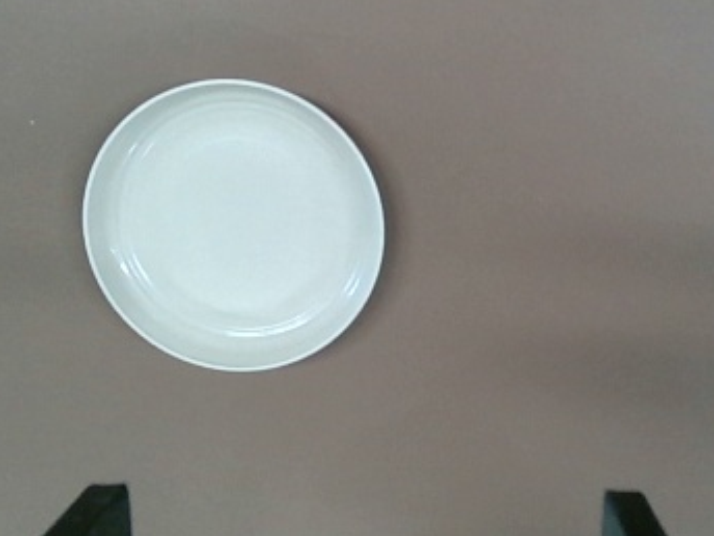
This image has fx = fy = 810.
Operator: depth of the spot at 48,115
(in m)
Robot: About 0.550 m from the camera.
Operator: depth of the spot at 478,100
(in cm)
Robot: 52.3 cm, roughly.
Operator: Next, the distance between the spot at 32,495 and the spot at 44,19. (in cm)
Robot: Best guess: 35.5 cm.
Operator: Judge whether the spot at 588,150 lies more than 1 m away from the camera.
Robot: nope
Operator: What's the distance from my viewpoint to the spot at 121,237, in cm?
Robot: 56.3 cm or so.
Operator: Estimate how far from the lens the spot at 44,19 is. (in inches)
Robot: I'd estimate 20.9 in.
